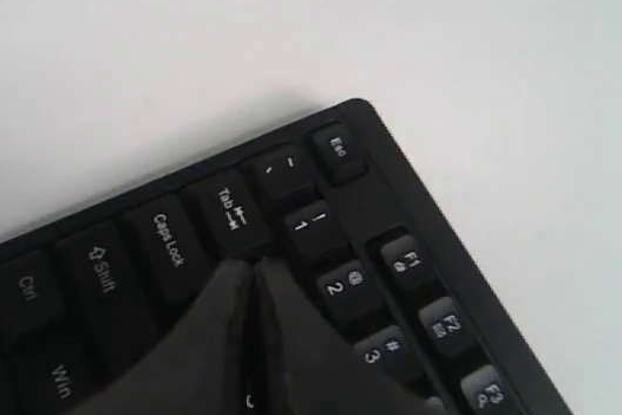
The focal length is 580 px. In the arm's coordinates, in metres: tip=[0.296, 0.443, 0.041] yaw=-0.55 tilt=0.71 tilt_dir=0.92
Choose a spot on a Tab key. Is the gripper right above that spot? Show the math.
Tab key: at (234, 214)
Spot straight below the gripper: (228, 345)
Error right in the image ≈ -0.002 m
Error up in the image ≈ 0.034 m
Image right, in the arm's axes = (cos(yaw), sin(yaw)) = (cos(-0.55), sin(-0.55)) = (0.853, -0.523)
Image up, in the arm's axes = (-sin(yaw), cos(yaw)) = (0.523, 0.853)
Move = error right × image right + error up × image up = -0.002 × (0.853, -0.523) + 0.034 × (0.523, 0.853) = (0.016, 0.030) m
New position = tip + move = (0.296, 0.443) + (0.016, 0.030) = (0.312, 0.473) m
Length of the move = √(0.016² + 0.030²) = 0.034 m
Lined up (within 0.02 m)? 0.034 ≥ 0.02, so no
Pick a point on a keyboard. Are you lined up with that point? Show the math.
Keyboard: at (45, 287)
Spot straight below the gripper: (228, 345)
Error right in the image ≈ -0.050 m
Error up in the image ≈ 0.013 m
Image right, in the arm's axes = (cos(yaw), sin(yaw)) = (cos(-0.55), sin(-0.55)) = (0.853, -0.523)
Image up, in the arm's axes = (-sin(yaw), cos(yaw)) = (0.523, 0.853)
Move = error right × image right + error up × image up = -0.050 × (0.853, -0.523) + 0.013 × (0.523, 0.853) = (-0.036, 0.037) m
New position = tip + move = (0.296, 0.443) + (-0.036, 0.037) = (0.260, 0.480) m
Length of the move = √((-0.036)² + 0.037²) = 0.052 m
Lined up (within 0.02 m)? 0.052 ≥ 0.02, so no
